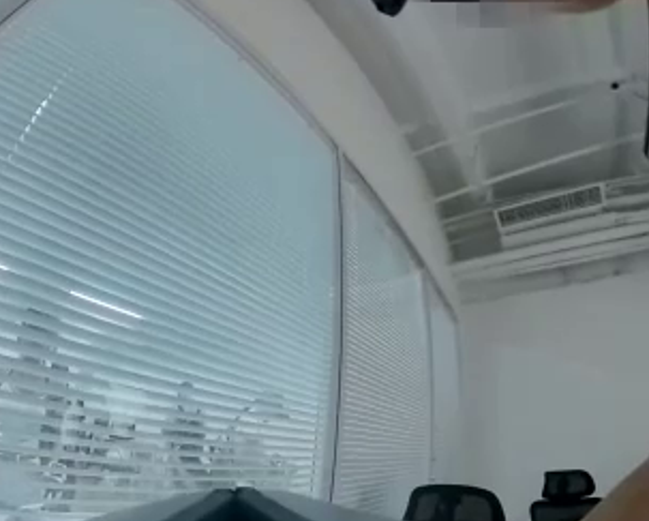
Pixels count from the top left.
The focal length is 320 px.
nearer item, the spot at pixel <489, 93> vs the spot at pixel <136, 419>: The spot at pixel <136, 419>.
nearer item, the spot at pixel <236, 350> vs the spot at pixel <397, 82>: The spot at pixel <236, 350>.
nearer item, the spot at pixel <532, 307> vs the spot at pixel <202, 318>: The spot at pixel <202, 318>.
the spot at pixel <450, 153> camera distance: 2.99 m.
